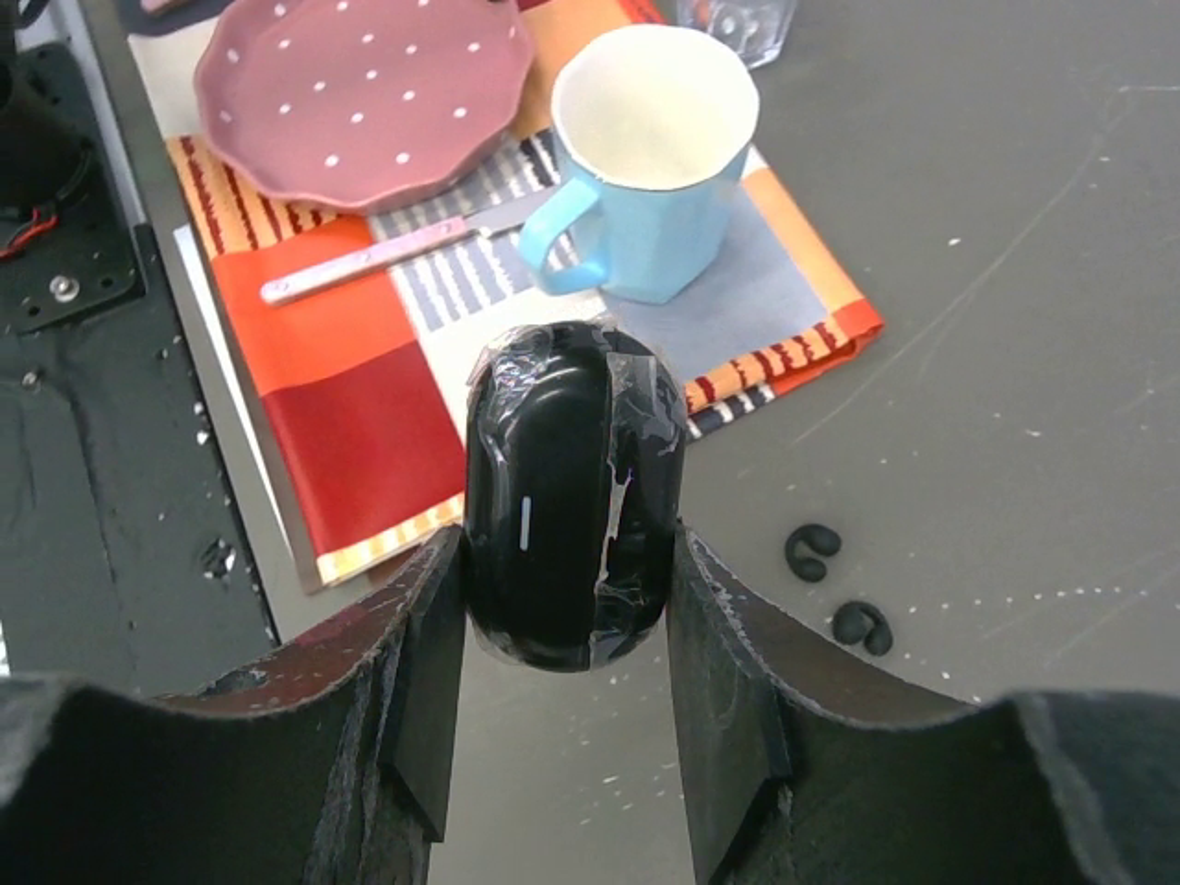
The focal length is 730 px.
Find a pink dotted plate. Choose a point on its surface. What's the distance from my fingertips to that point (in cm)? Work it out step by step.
Where the fingertips would meet: at (571, 546), depth ≈ 14.9 cm
Pink dotted plate: at (351, 106), depth ≈ 42.1 cm
Ahead = object depth - fingertip depth = 42.1 - 14.9 = 27.2 cm
Right of the fingertips ≈ -13.6 cm
Down from the fingertips ≈ -22.1 cm
Distance = sqrt(ahead^2 + right^2 + down^2) = sqrt(27.2^2 + (-13.6)^2 + (-22.1)^2) = 37.6 cm
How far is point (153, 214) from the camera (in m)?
0.414
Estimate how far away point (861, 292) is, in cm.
38.3
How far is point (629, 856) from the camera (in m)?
0.302
